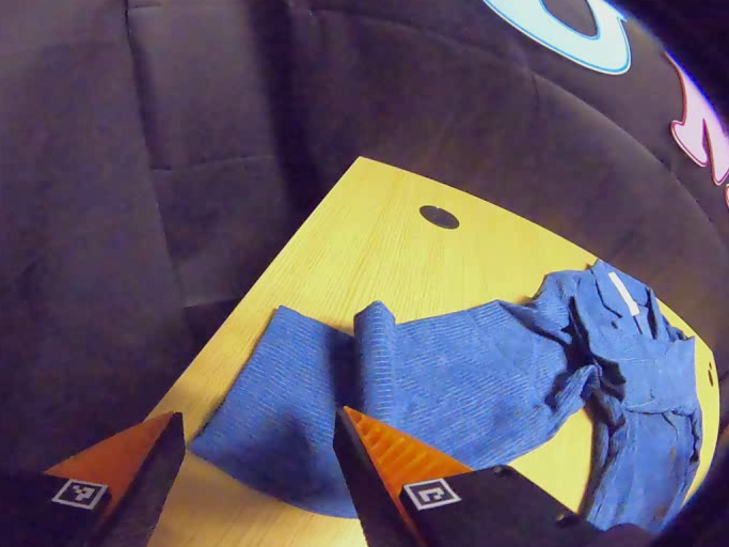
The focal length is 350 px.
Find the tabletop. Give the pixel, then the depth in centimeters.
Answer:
(439, 217), 44.8 centimeters

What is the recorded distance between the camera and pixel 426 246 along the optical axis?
39.0cm

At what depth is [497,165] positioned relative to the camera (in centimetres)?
49.6

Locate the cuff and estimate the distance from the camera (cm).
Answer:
(272, 441), 17.3 cm

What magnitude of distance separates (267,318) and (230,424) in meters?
0.10

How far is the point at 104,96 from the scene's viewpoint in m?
0.33

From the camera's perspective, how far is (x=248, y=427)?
0.17 metres

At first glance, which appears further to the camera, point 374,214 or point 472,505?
point 374,214

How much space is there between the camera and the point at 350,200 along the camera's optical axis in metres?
0.42

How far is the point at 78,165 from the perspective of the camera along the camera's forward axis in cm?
34.4

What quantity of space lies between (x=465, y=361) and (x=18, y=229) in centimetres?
54.9

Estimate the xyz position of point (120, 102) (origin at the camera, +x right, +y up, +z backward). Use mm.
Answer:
(-336, 317, -360)

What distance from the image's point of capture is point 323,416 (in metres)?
0.20

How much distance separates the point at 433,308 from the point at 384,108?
361mm

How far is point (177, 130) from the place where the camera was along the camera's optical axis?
0.46 metres

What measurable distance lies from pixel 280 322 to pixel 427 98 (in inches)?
17.03

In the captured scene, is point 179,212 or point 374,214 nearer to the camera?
point 374,214

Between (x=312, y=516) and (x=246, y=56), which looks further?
(x=246, y=56)

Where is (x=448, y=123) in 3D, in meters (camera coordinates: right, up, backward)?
(0.146, 0.256, -0.471)

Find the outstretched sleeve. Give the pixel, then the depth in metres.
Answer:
[428, 377], 0.243 metres
